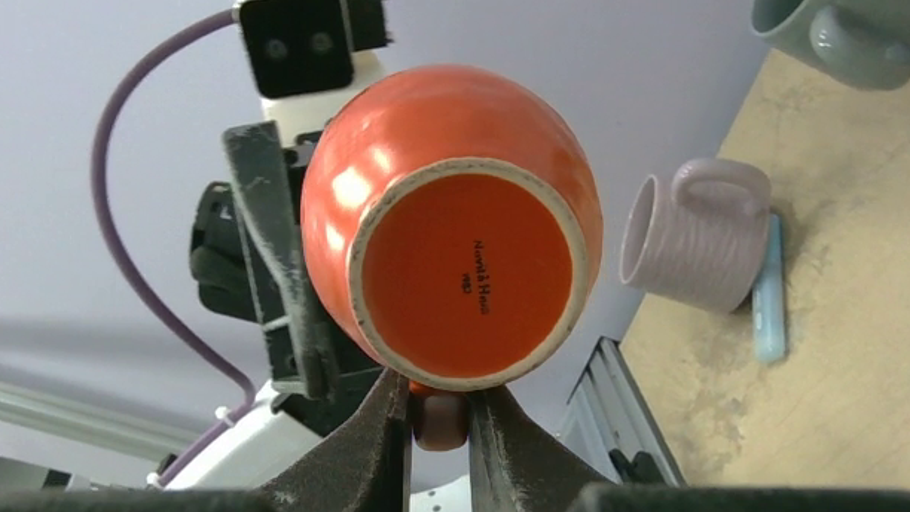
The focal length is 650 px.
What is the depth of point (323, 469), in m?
0.085
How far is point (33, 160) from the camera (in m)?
0.653
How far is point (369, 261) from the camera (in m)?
0.100
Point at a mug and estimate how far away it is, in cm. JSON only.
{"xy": [452, 216], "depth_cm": 9.9}
